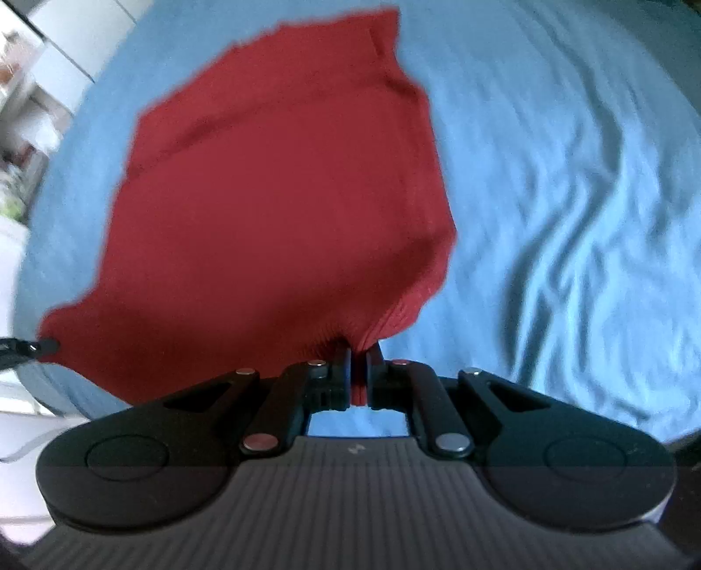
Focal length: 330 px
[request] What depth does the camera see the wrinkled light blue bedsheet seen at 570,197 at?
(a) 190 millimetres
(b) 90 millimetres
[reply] (a) 190 millimetres
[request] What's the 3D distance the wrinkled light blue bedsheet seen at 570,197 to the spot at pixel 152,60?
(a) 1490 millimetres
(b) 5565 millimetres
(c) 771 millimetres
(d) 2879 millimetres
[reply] (c) 771 millimetres
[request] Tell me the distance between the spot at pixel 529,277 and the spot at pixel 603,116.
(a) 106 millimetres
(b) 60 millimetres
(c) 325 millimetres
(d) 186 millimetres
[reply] (d) 186 millimetres
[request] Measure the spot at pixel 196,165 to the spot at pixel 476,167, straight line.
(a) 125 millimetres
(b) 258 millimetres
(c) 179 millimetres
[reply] (b) 258 millimetres
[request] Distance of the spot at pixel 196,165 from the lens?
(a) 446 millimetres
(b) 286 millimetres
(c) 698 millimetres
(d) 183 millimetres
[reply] (b) 286 millimetres
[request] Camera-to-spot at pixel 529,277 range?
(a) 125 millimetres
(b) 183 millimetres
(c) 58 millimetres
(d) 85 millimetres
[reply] (b) 183 millimetres
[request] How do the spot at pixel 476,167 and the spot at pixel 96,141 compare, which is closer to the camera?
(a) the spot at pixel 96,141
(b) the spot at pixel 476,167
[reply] (b) the spot at pixel 476,167
